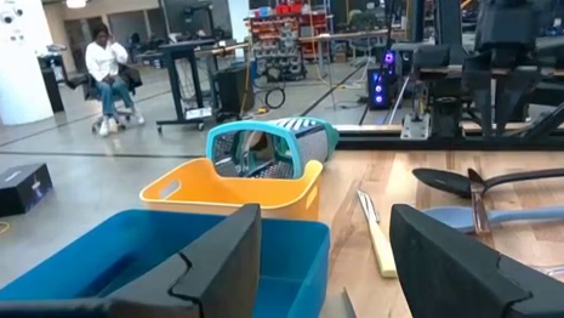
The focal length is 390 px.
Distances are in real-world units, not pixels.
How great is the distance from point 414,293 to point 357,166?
0.474 m

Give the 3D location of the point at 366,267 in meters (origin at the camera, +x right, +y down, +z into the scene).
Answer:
(0.078, 0.099, 0.360)

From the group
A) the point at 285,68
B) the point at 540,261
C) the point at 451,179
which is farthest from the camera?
the point at 285,68

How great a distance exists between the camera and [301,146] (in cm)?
54.3

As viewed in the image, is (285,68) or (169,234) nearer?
(169,234)

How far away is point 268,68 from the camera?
14.941ft

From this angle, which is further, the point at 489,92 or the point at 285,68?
the point at 285,68

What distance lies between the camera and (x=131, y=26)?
4.850 metres

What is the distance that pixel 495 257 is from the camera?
0.073 metres

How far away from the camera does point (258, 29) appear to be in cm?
452.1

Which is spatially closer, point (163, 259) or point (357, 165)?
point (163, 259)

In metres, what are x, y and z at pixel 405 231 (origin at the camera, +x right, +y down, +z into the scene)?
(0.030, 0.017, 0.095)

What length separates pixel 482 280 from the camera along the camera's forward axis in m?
0.065

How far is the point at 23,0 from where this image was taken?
4384mm

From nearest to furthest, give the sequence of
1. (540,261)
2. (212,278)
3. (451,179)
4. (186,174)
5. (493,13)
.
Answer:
(212,278) → (540,261) → (493,13) → (451,179) → (186,174)

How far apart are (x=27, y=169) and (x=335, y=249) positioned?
9.982ft

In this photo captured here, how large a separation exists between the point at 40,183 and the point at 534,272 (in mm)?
3270

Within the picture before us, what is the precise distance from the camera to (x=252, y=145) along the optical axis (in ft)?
1.916

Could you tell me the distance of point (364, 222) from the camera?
42.7 centimetres

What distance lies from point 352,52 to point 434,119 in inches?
155.90

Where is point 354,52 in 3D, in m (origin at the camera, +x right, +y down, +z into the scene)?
(0.813, -1.181, 4.337)

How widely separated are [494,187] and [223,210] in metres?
0.310

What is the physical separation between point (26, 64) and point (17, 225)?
281.3 cm
